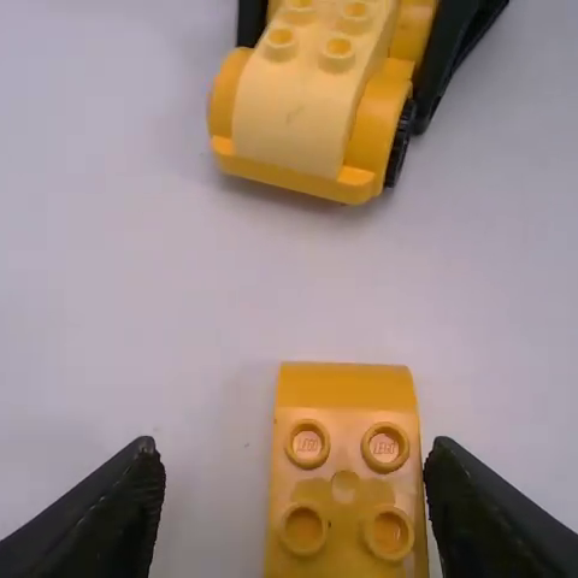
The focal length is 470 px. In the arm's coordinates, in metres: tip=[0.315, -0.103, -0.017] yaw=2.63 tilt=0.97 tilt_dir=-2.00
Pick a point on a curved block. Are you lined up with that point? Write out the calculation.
Curved block: at (344, 485)
Where the gripper would land, going straight down: (291, 465)
Offset right in the image ≈ 0.011 m
Offset up in the image ≈ -0.004 m
Image right, in the arm's axes = (cos(yaw), sin(yaw)) = (cos(2.63), sin(2.63)) = (-0.872, 0.490)
Image up, in the arm's axes = (-sin(yaw), cos(yaw)) = (-0.490, -0.872)
Move = offset right × image right + offset up × image up = 0.011 × (-0.872, 0.490) + (-0.004) × (-0.490, -0.872) = (-0.008, 0.009) m
Target = tip + move = (0.315, -0.103) + (-0.008, 0.009) = (0.307, -0.094) m
Length of the move = √((-0.008)² + 0.009²) = 0.012 m
Lined up (within 0.02 m)? 0.012 < 0.02, so yes
